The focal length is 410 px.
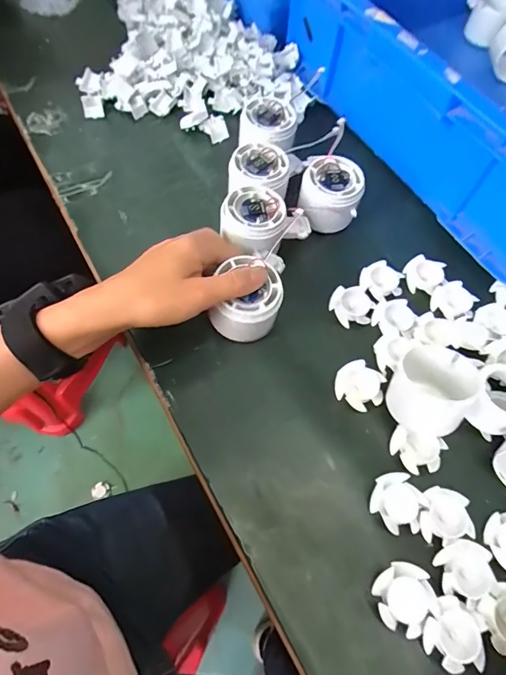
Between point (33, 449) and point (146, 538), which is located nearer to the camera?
point (146, 538)

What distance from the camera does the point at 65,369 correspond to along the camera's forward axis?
0.29 metres

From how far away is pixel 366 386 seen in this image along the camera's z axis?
0.35 m

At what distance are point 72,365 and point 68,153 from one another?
0.29 m

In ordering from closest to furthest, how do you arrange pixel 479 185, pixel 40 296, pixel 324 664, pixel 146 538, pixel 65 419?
pixel 324 664
pixel 40 296
pixel 479 185
pixel 146 538
pixel 65 419

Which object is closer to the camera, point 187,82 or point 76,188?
point 76,188

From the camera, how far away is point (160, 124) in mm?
476

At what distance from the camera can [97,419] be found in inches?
40.07

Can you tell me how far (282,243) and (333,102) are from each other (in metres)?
0.23

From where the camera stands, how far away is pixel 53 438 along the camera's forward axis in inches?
39.64

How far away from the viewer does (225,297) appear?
0.31 m

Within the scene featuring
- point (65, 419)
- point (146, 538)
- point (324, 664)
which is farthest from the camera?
point (65, 419)

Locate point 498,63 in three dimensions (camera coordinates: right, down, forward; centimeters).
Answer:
(32.2, -35.9, 53.6)

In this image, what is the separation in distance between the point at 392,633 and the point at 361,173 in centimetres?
37.6

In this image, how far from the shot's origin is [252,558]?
291mm

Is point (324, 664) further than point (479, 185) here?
No

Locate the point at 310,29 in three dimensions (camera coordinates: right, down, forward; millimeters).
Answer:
(67, -358, 475)

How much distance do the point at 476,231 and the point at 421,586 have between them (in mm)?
318

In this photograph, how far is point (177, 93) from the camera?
48.4 centimetres

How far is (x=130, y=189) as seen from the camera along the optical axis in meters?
0.44

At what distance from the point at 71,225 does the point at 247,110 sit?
21.7 cm

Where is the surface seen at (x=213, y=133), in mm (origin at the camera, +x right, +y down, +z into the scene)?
(-45, -233, 467)

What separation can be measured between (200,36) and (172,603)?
667 mm
